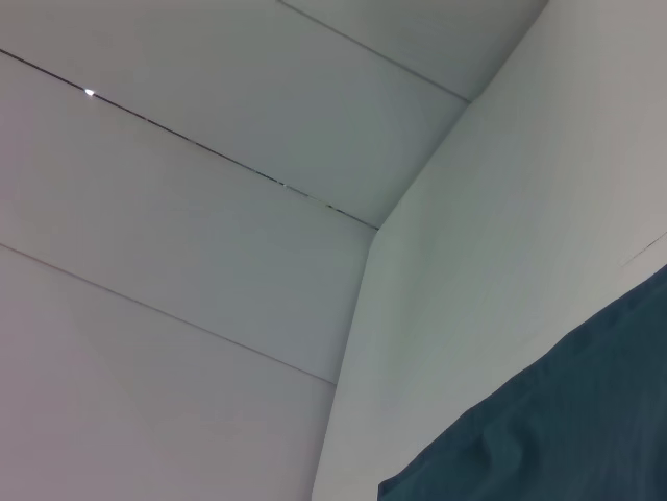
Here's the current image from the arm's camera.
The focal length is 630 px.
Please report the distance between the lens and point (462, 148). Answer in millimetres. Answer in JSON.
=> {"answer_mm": 1009}
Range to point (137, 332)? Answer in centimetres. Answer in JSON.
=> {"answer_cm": 104.1}
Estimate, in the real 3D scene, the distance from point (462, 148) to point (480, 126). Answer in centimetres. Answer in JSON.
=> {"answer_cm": 5.3}
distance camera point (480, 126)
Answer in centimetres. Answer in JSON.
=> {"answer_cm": 96.7}
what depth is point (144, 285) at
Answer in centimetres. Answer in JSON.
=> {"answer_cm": 109.4}
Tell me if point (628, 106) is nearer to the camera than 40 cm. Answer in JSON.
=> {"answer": false}
